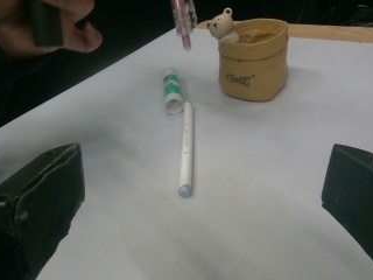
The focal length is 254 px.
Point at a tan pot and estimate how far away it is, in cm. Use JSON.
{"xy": [253, 62], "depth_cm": 27.7}
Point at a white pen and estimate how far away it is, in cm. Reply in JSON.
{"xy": [185, 149], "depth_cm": 26.8}
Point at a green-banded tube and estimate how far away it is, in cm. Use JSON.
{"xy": [172, 90], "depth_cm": 34.2}
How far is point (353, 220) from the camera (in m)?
0.077
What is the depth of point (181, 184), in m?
0.234
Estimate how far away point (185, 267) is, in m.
0.188
